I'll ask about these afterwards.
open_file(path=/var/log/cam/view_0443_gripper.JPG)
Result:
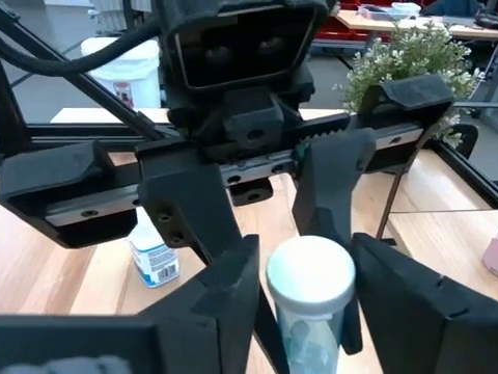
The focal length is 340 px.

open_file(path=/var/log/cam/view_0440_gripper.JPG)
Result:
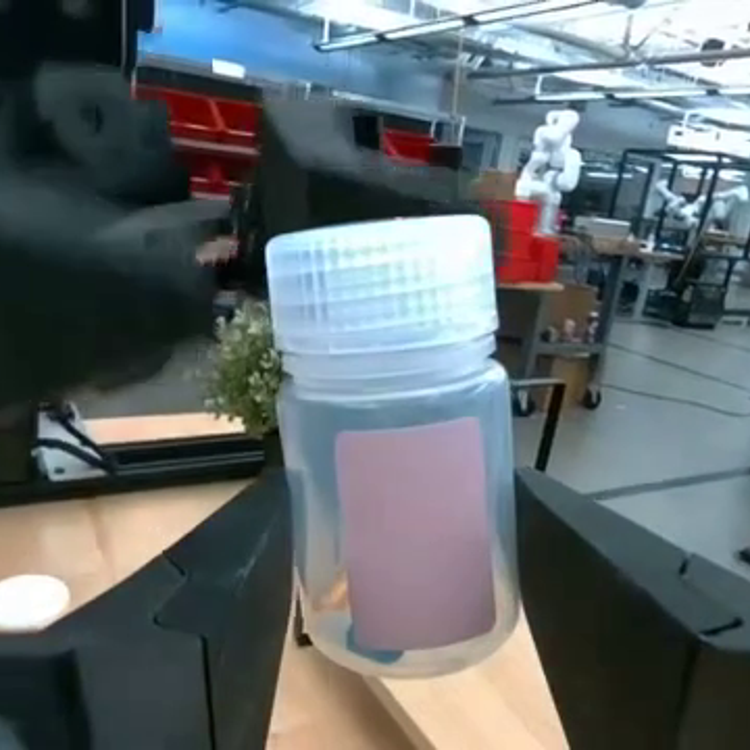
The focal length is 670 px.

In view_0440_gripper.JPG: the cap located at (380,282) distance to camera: 8.7cm.
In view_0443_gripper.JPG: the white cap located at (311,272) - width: 2.6cm.
